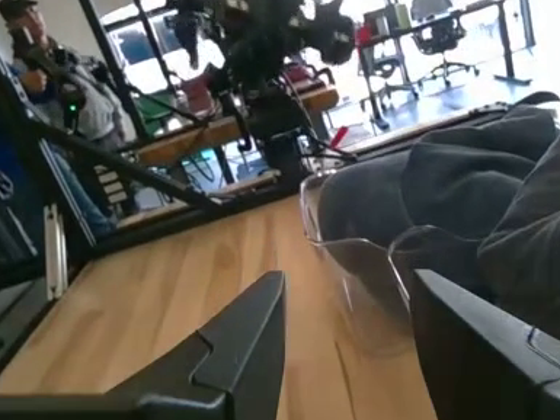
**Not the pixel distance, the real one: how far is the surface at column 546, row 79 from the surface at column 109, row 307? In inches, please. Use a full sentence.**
The straight-line distance between the surface at column 546, row 79 and the surface at column 109, row 307 is 143.9 in.

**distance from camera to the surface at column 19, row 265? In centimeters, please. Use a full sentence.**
The camera sees the surface at column 19, row 265 at a depth of 80.0 cm.

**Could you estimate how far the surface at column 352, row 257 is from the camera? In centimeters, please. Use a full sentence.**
The z-distance from the camera to the surface at column 352, row 257 is 32.8 cm.

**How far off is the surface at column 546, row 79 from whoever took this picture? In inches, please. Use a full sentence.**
The depth of the surface at column 546, row 79 is 131.6 in.

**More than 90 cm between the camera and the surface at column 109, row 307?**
No.

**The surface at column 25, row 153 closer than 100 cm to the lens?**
Yes.

